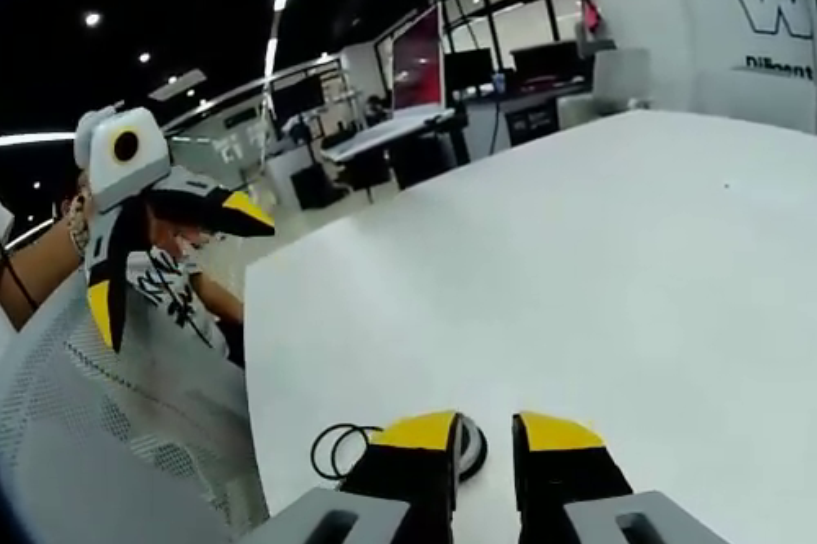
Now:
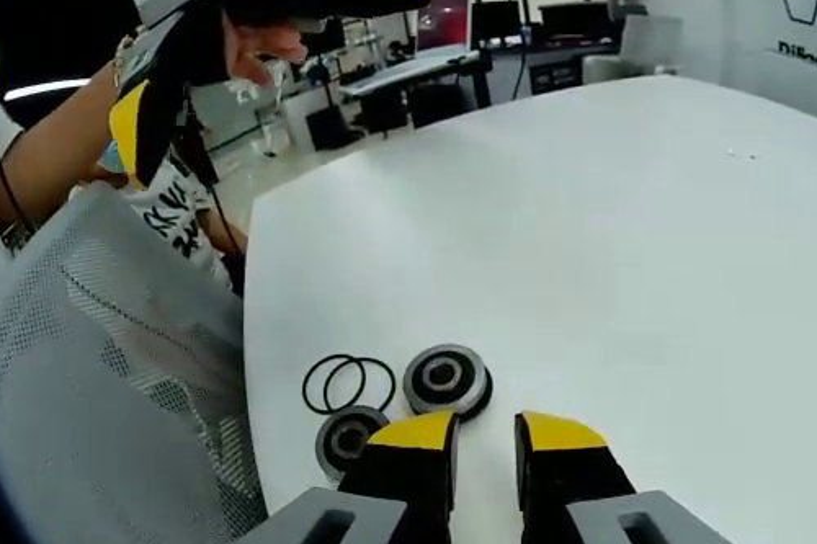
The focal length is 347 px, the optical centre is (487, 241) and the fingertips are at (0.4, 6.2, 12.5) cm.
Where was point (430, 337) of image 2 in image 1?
[430, 396]
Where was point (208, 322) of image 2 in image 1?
[209, 389]
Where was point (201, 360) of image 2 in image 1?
[206, 426]
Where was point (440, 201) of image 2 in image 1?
[428, 265]
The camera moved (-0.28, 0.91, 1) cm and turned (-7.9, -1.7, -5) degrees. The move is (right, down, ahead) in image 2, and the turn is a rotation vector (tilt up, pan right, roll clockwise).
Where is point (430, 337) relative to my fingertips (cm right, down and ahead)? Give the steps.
Same point in image 1: (430, 396)
Lens distortion: small
Without the rotation = (430, 396) rotated by (7.9, 1.7, 5) degrees = (432, 336)
Disparity in x = 432 - 430 = 2 px, too small to triangulate
Estimated depth: about 20.3 cm
Right of the camera: about -3.5 cm
Down from the camera: about 5.8 cm
Offset = (right, down, depth) - fingertips = (-3.5, 5.8, 20.3) - (0.4, 6.2, 12.5) = (-3.9, -0.4, 7.8) cm
Between the fingers? no
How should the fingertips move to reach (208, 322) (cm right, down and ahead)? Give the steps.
Same point in image 1: (209, 389)
Lens distortion: too large to triangulate
Estimated depth: about 21.4 cm
Right of the camera: about -23.3 cm
Down from the camera: about 6.8 cm
Offset = (right, down, depth) - fingertips = (-23.3, 6.8, 21.4) - (0.4, 6.2, 12.5) = (-23.7, 0.6, 8.9) cm
Between the fingers? no
